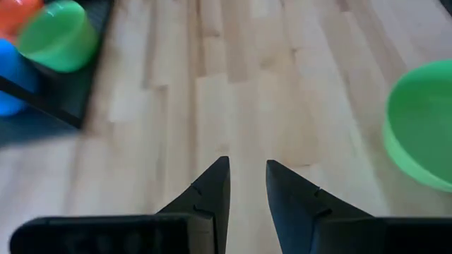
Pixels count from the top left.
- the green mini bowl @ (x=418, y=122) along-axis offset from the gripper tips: 11.8 cm
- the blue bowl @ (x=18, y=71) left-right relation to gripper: Left
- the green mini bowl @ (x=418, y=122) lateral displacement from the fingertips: Right 17.8 cm
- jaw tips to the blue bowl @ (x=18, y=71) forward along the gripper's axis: 26.3 cm
